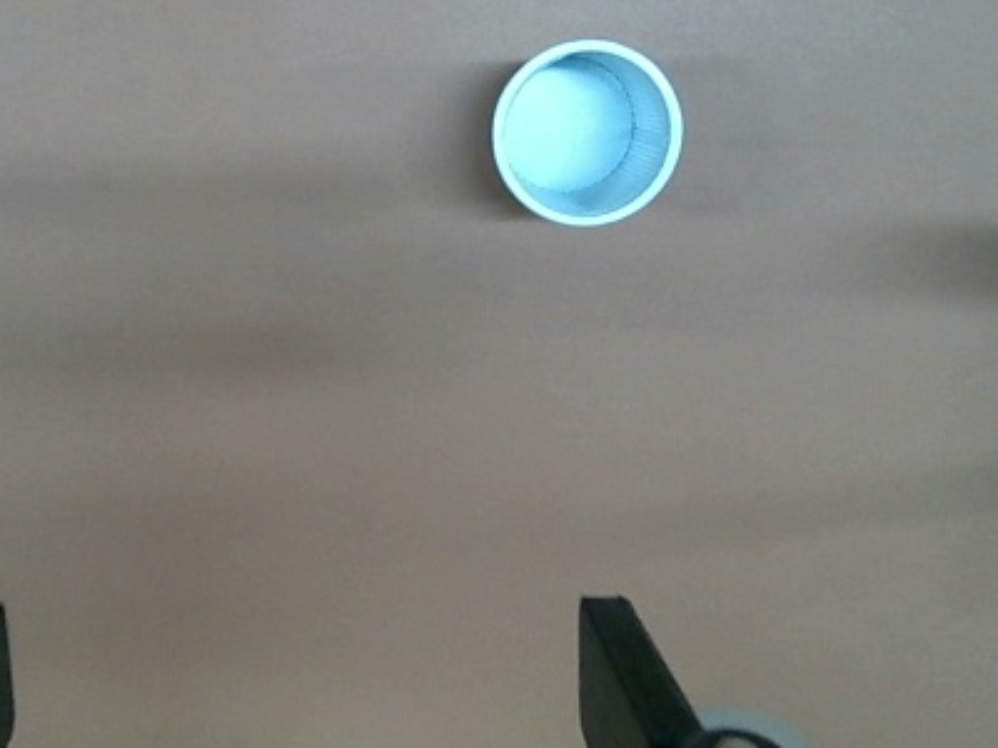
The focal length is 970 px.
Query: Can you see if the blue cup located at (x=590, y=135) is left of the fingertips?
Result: no
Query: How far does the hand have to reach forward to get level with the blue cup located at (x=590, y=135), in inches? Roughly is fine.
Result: 16
